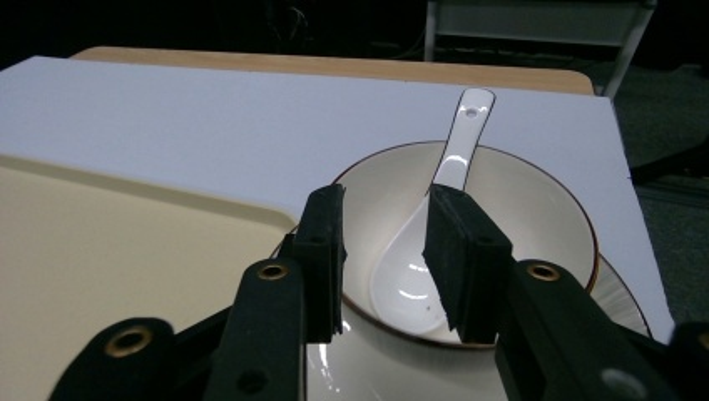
- Farther one, the bowl @ column 542, row 228 or the point at column 266, row 358?
A) the bowl @ column 542, row 228
B) the point at column 266, row 358
- A
- The point at column 194, row 144 is how far from the camera?
A) 61 cm
B) 35 cm
C) 108 cm
- B
- What's the distance from my viewpoint to the point at column 325, row 224?
A) 34 cm
B) 17 cm
C) 8 cm
- C
- Compute the depth of the point at column 111, row 241 in camera coordinates.
A) 107 cm
B) 215 cm
C) 53 cm
D) 26 cm
- D
- The point at column 545, row 25 — depth?
A) 77 cm
B) 138 cm
- B
- Estimate the camera's range to the point at column 144, row 134.
A) 70 cm
B) 37 cm
- B
- From the camera's point of view, is the point at column 203, row 112 more than 27 cm away?
A) Yes
B) No
- A
